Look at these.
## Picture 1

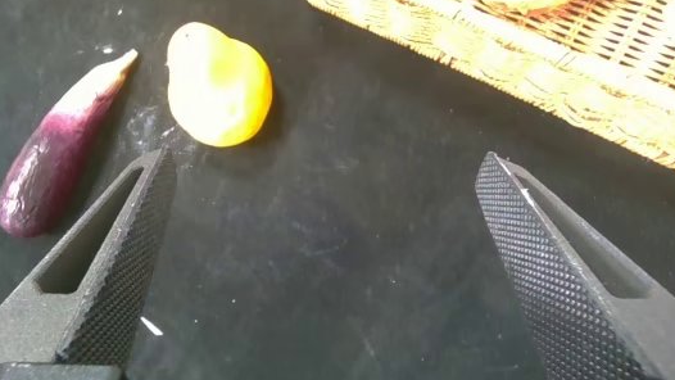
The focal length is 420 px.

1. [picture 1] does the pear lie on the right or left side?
left
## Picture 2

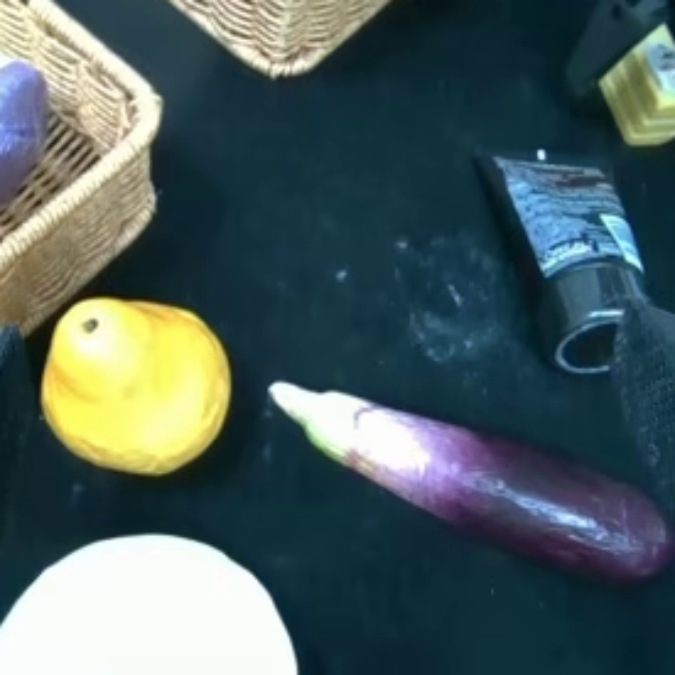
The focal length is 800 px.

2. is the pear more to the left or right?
left
